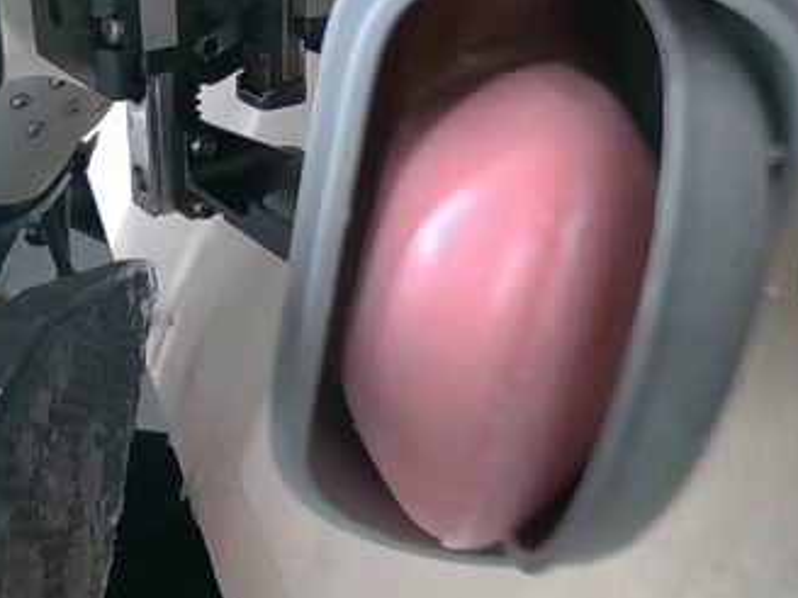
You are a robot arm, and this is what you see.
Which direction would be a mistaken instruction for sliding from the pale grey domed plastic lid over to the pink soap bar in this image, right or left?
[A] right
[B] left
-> A
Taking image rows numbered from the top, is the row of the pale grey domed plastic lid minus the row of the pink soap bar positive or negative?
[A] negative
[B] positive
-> A
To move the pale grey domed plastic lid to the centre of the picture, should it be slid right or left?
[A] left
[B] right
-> A
